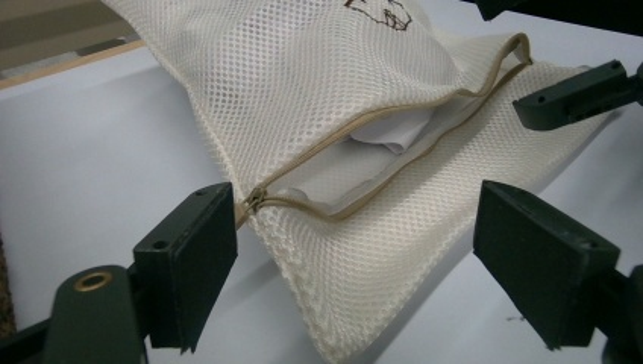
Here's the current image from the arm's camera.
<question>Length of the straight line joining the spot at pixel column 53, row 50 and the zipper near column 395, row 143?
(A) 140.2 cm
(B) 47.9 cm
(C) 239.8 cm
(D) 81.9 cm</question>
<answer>(A) 140.2 cm</answer>
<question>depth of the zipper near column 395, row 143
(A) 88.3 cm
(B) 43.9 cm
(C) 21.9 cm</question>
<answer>(C) 21.9 cm</answer>
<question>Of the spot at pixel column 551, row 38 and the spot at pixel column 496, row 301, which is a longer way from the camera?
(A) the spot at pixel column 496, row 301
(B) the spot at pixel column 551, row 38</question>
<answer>(B) the spot at pixel column 551, row 38</answer>
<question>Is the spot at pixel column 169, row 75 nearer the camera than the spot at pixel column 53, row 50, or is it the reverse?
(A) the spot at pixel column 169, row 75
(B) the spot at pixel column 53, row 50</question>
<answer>(A) the spot at pixel column 169, row 75</answer>
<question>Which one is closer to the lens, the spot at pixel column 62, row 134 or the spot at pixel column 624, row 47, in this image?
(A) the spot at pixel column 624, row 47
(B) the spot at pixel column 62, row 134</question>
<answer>(B) the spot at pixel column 62, row 134</answer>
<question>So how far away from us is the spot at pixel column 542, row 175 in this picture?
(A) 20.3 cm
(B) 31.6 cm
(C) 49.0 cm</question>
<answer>(A) 20.3 cm</answer>
